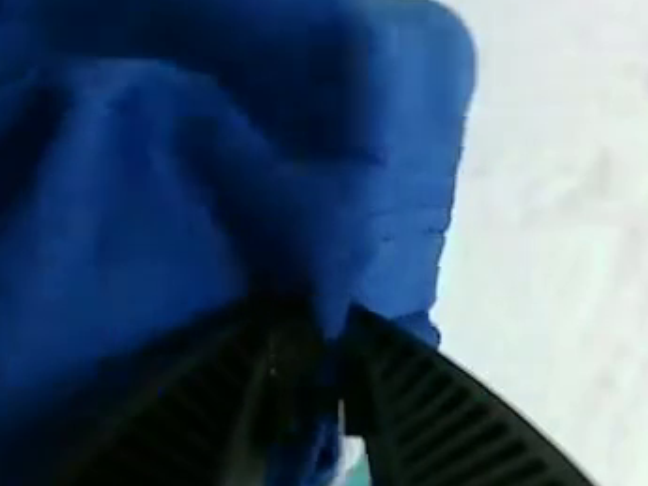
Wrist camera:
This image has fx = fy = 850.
1. Straight-line distance, pixel (478,12) to pixel (517,470)? Answer in centimetres.
10.2 centimeters
2. Which one is closer up, pixel (566,68) or pixel (134,451)?
pixel (134,451)
3. Depth to pixel (536,274), please. Answer in centimetres.
19.0 centimeters
